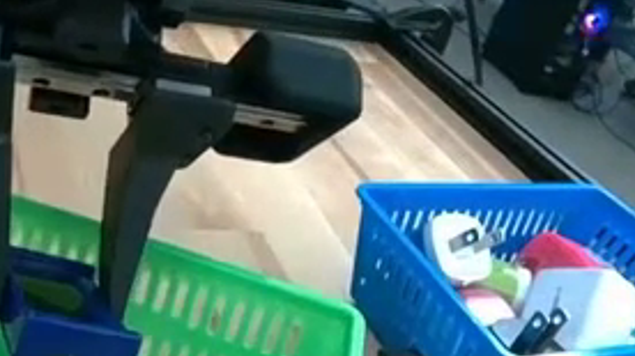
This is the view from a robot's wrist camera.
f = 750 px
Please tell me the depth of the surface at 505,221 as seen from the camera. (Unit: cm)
39.7 cm.
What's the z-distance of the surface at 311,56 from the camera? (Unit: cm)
25.8 cm.
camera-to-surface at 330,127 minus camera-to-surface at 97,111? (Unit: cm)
-19.4 cm.
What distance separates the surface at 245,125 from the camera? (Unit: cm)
27.5 cm.
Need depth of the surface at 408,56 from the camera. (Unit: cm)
69.5 cm.
